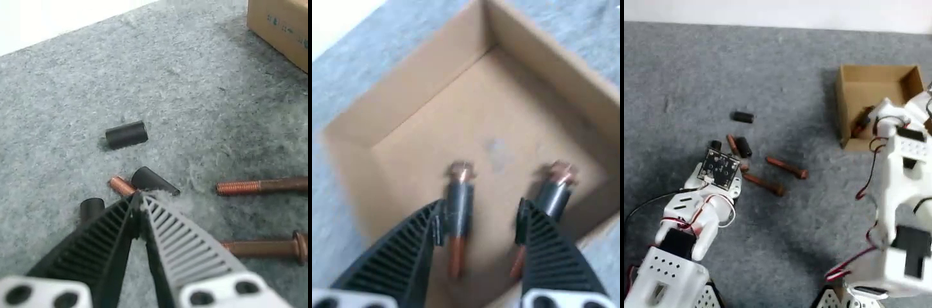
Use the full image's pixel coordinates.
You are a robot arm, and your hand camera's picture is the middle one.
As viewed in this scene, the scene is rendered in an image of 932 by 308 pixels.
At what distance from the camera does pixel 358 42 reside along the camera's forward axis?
0.292m

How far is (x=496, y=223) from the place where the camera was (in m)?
0.190

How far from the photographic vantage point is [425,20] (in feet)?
0.884

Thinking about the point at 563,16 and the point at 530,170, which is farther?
the point at 563,16

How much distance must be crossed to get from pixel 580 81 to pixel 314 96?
25.2 centimetres

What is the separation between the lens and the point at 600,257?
0.165m

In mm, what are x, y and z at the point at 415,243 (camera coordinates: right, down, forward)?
(-17, 31, 100)

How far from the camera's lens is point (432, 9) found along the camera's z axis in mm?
271

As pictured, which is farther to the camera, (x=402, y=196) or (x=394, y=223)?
(x=402, y=196)

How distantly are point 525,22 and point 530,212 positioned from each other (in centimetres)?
11.4

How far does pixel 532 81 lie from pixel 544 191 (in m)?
0.085

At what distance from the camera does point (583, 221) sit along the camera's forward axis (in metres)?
0.172

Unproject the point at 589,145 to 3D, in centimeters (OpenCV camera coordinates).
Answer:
(7.9, -0.6, 18.4)

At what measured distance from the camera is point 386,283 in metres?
0.081

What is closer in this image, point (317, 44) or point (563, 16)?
point (563, 16)

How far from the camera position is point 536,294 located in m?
0.075

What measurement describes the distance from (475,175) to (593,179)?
0.077m
